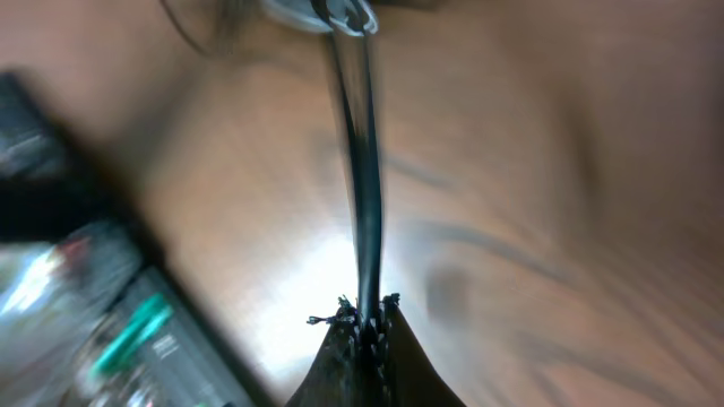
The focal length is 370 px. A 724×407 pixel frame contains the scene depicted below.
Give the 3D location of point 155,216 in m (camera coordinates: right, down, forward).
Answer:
(-0.183, 0.013, 0.328)

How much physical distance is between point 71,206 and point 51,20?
0.237 m

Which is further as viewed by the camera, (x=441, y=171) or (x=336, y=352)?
(x=441, y=171)

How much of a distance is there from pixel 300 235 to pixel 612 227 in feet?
0.662

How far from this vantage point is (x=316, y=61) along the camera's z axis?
28.2 cm

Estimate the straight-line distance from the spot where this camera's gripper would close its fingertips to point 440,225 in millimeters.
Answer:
158

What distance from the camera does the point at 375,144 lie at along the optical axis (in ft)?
0.861

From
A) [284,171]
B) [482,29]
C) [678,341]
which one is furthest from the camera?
[284,171]

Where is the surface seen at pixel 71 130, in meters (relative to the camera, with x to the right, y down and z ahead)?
(-0.295, -0.073, 0.374)

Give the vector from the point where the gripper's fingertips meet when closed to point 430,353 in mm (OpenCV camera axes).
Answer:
(47, 64, 144)

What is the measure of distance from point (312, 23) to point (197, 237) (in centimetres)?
20.0

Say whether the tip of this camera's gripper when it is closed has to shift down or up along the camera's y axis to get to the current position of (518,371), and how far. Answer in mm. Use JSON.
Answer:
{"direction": "down", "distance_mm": 68}

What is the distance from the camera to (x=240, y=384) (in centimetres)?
28.3

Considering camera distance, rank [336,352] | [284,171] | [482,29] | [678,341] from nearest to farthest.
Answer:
[336,352], [678,341], [482,29], [284,171]

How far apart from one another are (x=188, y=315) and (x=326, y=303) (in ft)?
0.377

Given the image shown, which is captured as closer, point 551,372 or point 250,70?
point 551,372

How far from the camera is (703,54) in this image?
201 millimetres

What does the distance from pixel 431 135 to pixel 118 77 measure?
1.031 feet

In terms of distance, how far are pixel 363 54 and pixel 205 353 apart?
0.840ft

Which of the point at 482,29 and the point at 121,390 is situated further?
the point at 121,390

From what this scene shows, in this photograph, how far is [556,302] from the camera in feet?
0.708

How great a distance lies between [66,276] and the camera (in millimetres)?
319

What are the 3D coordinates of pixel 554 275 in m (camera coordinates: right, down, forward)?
(0.117, 0.044, 0.217)

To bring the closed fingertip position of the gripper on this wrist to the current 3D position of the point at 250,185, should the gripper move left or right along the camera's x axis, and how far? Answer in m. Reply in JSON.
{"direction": "left", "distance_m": 0.087}

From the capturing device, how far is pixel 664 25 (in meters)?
0.207

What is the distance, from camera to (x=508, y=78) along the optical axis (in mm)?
234

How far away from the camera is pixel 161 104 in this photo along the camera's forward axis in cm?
33.5
